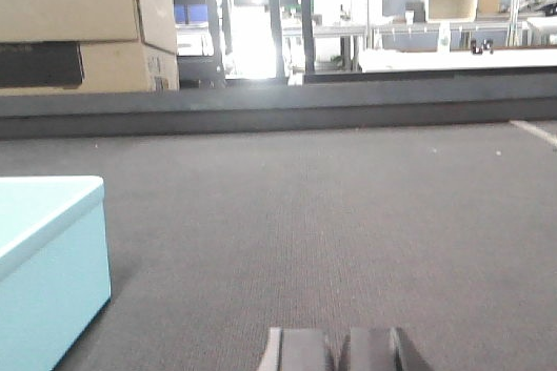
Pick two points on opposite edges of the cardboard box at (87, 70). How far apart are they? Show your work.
Physical size ≈ 8.7 cm
Endpoints: (86, 43), (88, 92)
Size in pixels = √((88 − 86)² + (92 − 43)²) = 49 px
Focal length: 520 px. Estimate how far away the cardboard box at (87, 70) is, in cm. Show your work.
Distance from the camera = focal length × physical size ÷ size in pixels = 520 × 8.7 ÷ 49 = 92.3 cm
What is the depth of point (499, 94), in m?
0.98
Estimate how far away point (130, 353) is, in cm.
34.2
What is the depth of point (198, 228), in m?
0.54
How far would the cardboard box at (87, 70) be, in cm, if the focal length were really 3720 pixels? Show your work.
Distance from the camera = focal length × physical size ÷ size in pixels = 3720 × 8.7 ÷ 49 = 660.5 cm
